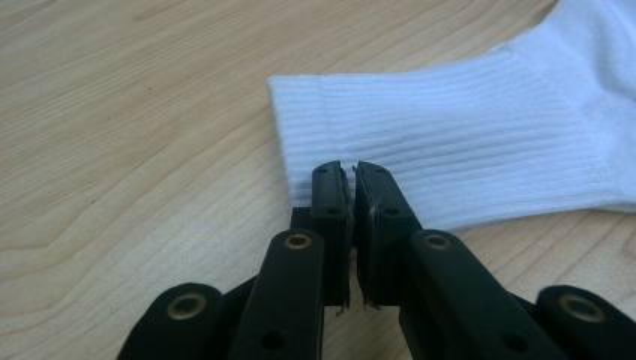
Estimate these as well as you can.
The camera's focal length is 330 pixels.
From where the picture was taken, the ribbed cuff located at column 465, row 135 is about 0.108 meters away.
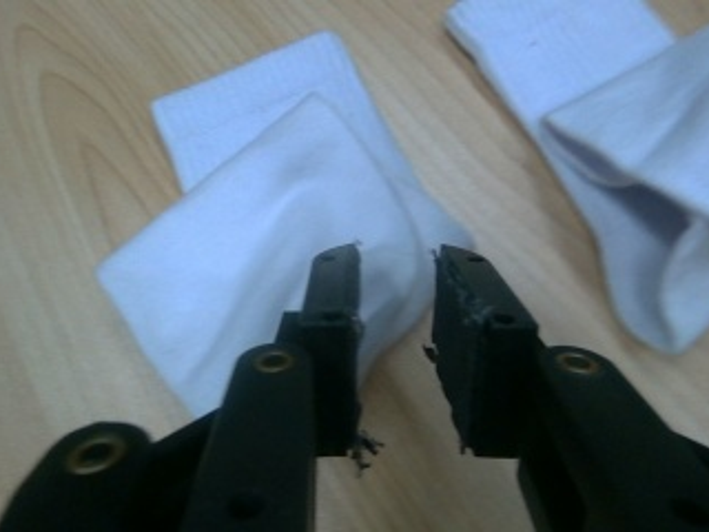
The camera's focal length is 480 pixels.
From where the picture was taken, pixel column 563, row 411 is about 0.062 meters away.
